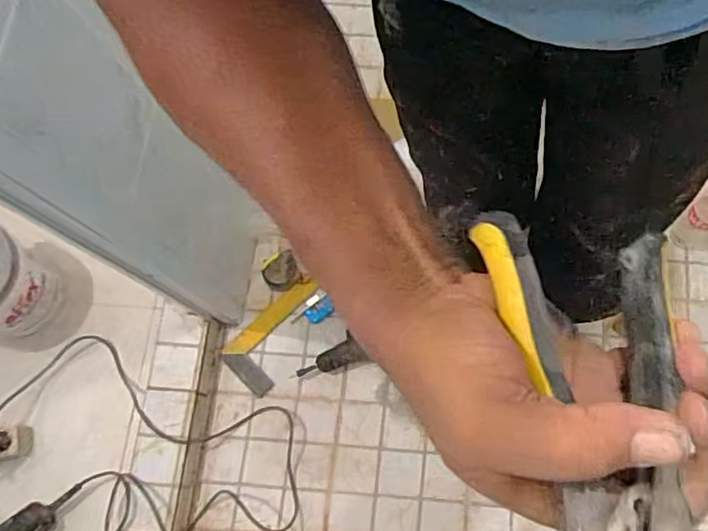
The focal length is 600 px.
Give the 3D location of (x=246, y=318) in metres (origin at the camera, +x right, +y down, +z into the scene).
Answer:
(-0.208, 0.109, 1.250)

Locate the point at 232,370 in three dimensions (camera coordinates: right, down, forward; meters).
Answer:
(-0.230, 0.207, 1.211)

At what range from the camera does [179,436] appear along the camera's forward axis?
113.0 cm

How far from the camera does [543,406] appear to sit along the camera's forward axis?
0.192 m

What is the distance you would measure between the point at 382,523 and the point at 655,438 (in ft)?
3.174

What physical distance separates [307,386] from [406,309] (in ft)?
3.153

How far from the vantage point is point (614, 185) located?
1.968 ft

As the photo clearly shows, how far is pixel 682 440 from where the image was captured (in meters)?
0.179

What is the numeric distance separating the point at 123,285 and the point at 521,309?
1278 millimetres

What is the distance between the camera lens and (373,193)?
0.903 feet

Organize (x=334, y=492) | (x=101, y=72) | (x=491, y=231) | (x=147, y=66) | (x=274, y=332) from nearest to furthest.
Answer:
1. (x=491, y=231)
2. (x=147, y=66)
3. (x=101, y=72)
4. (x=334, y=492)
5. (x=274, y=332)

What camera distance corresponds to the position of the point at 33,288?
1.247m

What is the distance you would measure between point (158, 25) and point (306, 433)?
3.061 ft

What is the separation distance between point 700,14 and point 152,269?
2.621 feet

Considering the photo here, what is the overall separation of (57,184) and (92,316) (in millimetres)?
638

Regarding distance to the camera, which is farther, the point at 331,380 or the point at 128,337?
the point at 128,337

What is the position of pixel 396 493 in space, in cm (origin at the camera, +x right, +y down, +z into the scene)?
(7.9, 42.1, 108.1)

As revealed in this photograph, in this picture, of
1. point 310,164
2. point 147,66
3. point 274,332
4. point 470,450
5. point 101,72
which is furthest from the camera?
point 274,332

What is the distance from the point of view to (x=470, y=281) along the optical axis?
25.8cm

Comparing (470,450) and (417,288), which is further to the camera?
(417,288)

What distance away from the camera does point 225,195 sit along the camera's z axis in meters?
1.163

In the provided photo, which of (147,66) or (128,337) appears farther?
(128,337)

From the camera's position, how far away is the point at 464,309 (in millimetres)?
227
